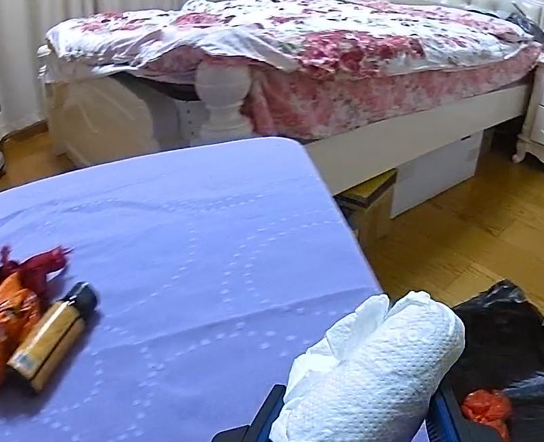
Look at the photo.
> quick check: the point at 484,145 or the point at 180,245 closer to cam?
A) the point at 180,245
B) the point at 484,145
A
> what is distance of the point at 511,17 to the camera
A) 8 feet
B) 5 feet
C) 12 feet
B
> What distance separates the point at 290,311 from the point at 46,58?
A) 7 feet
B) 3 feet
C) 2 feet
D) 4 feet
A
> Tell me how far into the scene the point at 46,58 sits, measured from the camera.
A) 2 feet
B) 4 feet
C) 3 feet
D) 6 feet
D
